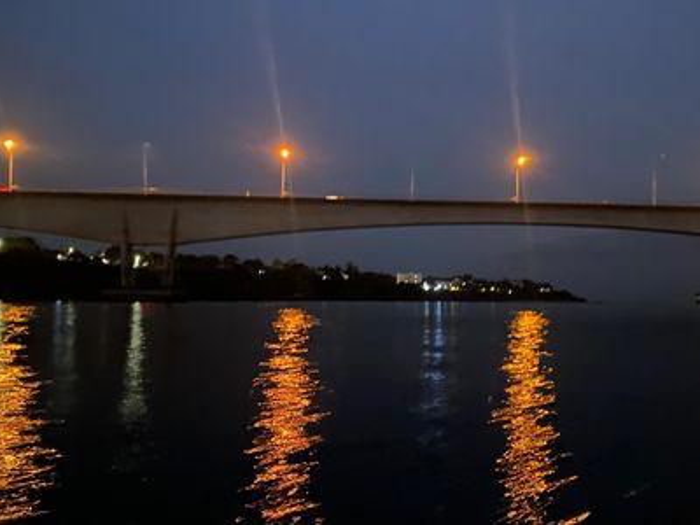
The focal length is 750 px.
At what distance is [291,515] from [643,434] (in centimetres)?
910

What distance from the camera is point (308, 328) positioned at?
5586 centimetres

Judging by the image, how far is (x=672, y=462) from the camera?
12.6 metres

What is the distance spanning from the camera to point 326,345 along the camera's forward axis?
126 feet

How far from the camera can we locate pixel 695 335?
55577mm

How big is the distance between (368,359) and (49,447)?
63.2 feet

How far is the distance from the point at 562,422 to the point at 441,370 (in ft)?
38.1

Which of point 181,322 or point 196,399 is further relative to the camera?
point 181,322

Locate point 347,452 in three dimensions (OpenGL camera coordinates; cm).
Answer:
(-4, -328, -1295)

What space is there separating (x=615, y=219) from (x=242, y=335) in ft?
157

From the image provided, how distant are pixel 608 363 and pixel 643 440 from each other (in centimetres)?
1772

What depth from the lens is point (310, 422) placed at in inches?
618

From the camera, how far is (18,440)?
1369 cm

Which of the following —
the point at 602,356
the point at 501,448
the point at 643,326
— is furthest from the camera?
the point at 643,326

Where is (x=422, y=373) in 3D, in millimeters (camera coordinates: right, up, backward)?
(2590, -3950, -26517)

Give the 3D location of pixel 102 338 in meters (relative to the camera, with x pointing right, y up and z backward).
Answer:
(-13.13, -4.05, -40.44)

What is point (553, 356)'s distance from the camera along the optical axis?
110ft

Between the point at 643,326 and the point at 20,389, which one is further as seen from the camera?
the point at 643,326

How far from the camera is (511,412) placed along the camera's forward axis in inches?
697

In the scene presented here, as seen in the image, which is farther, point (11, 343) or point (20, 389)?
point (11, 343)

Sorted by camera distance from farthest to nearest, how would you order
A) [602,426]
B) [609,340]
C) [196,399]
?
[609,340]
[196,399]
[602,426]

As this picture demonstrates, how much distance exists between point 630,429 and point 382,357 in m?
17.3

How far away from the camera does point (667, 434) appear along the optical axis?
15222mm
